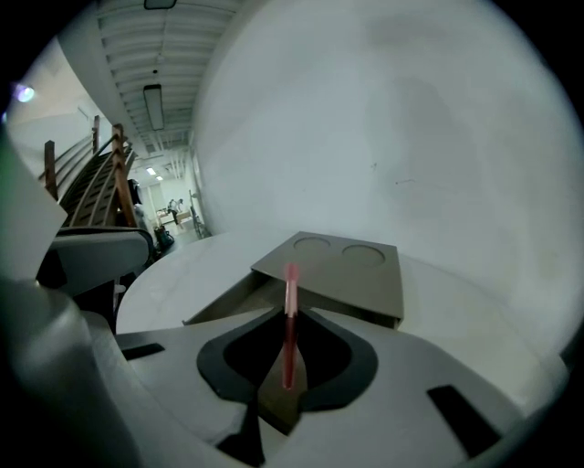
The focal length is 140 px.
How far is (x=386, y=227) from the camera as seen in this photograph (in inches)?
12.42

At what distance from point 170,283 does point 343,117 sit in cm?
63.0

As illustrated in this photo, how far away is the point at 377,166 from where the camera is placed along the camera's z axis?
28.5cm

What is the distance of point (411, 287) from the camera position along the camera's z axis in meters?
0.20

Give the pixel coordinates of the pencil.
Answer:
[290,293]

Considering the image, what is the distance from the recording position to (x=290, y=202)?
1.818ft

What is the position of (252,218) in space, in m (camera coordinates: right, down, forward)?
(-0.275, -0.107, 0.879)

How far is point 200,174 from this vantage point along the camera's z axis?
187.4 cm

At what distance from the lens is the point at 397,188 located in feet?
0.88

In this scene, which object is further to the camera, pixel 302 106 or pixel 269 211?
pixel 269 211

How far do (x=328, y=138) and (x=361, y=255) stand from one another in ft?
1.10

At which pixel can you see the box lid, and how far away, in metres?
[343, 270], 0.210 metres

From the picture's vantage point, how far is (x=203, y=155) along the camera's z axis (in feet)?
4.73

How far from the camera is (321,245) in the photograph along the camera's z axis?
0.969 feet

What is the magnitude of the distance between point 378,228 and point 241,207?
2.951 feet

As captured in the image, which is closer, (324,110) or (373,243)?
(373,243)

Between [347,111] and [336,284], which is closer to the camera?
[336,284]

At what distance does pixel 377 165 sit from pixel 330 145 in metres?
0.15

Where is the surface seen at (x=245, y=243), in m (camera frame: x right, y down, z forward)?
(-0.166, 0.032, 0.457)
